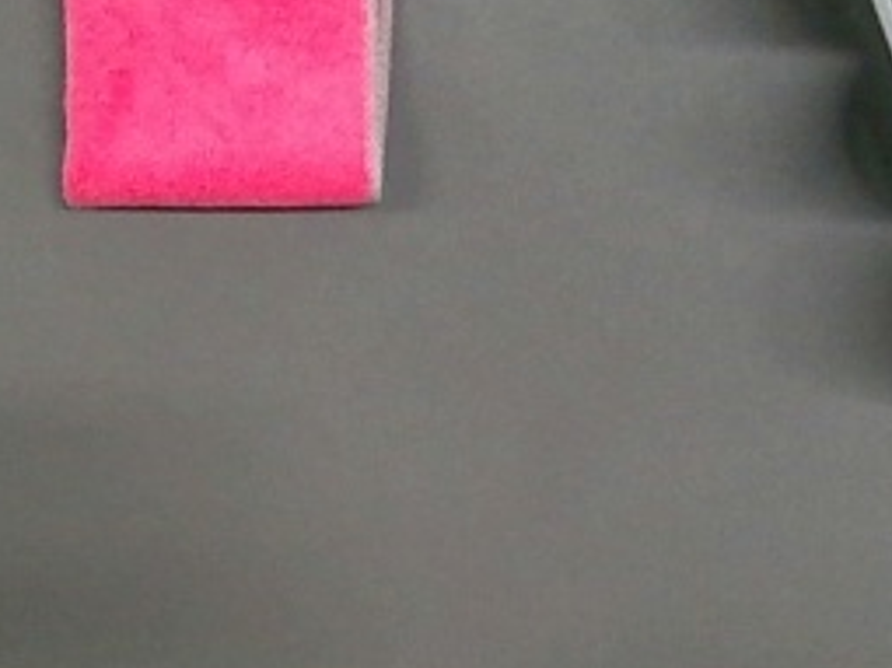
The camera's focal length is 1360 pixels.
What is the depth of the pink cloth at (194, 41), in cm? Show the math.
Physical size ≈ 12.0 cm
Opposite edges: (64, 41), (390, 41)
Size in pixels = 390 - 64 = 326 px
Depth = focal length × physical size / size in pixels = 1360 × 12.0 / 326 = 50.1 cm
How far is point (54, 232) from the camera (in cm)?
53.5
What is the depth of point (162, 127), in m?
0.51
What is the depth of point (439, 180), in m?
0.53
